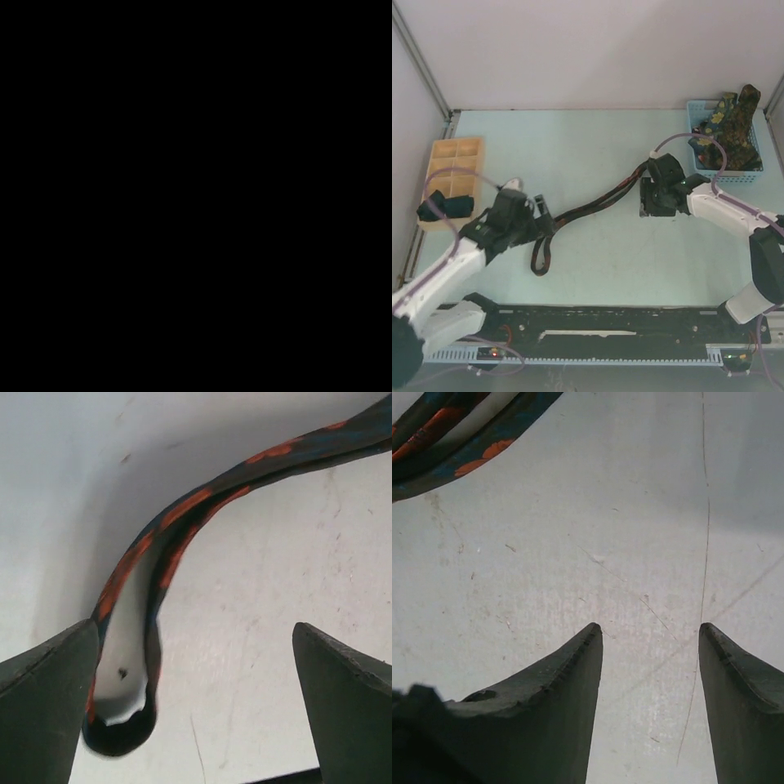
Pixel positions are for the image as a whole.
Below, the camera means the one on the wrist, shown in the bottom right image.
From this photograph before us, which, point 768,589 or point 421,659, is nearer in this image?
point 768,589

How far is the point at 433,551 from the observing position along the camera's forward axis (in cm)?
25.2

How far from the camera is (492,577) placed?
243 millimetres

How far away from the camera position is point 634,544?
0.199 metres

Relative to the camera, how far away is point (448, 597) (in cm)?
26.2

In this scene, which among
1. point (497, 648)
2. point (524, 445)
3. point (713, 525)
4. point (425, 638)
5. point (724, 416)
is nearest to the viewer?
point (724, 416)

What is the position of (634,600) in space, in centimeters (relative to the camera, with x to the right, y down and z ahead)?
(2.9, 0.8, 21.2)

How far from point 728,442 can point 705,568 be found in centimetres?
6.6

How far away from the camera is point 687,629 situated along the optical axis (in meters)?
0.207

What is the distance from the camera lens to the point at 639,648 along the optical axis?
0.224m

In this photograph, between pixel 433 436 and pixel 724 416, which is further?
pixel 433 436

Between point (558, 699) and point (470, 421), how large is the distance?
16.9 centimetres

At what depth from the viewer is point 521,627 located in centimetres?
25.0

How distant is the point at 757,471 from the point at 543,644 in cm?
17.2

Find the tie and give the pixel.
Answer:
[415, 450]

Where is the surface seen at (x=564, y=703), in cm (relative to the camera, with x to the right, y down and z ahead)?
(-0.5, 2.9, 9.0)

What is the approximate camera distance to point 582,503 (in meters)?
0.202

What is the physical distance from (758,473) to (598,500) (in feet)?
0.281
